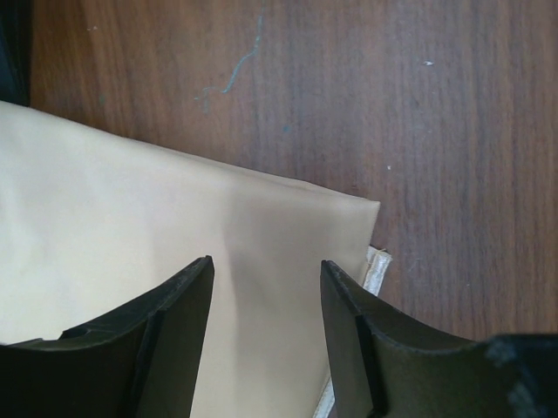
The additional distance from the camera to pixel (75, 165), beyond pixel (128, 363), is 12.2 cm.
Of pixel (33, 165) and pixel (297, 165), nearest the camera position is pixel (297, 165).
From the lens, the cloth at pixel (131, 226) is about 18.5 cm away.
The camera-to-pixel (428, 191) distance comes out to 15.8 cm.
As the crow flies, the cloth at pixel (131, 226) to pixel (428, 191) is 15.4 cm.
